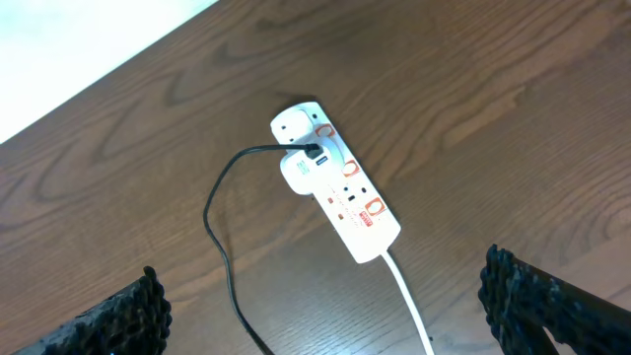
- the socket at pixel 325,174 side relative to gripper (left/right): right
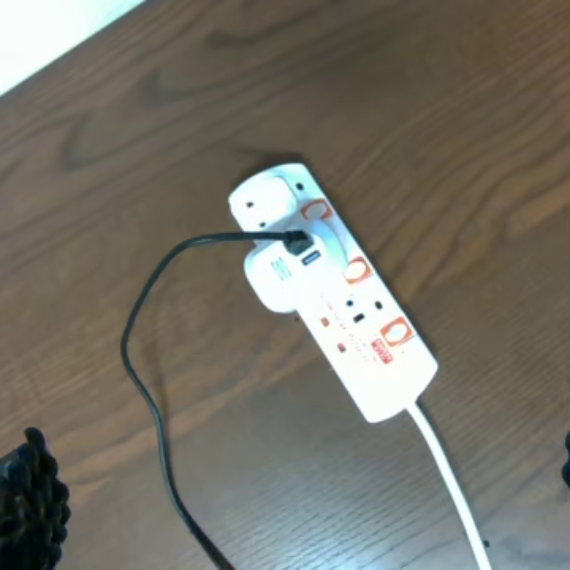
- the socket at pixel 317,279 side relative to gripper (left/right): right
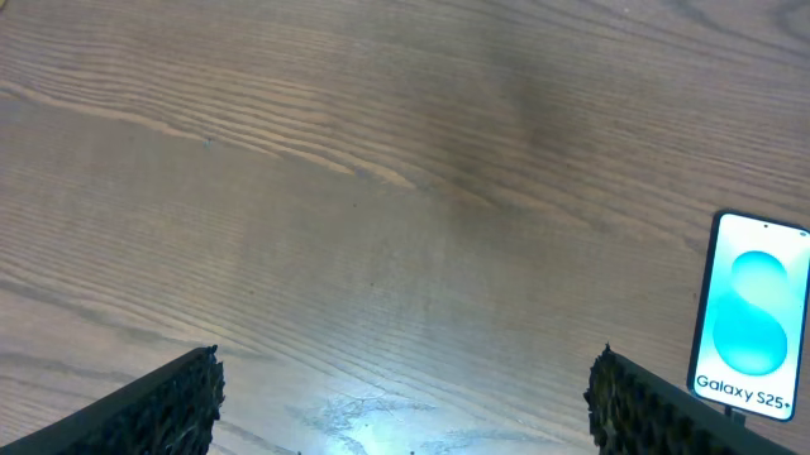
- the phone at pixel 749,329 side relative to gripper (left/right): right
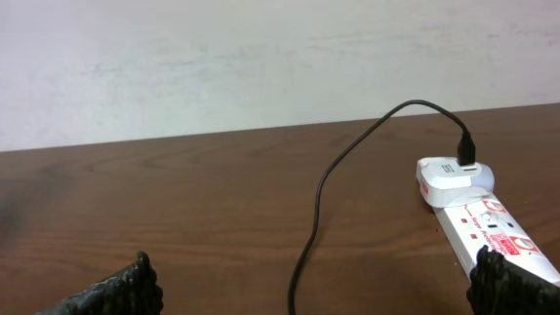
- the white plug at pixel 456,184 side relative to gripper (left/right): right
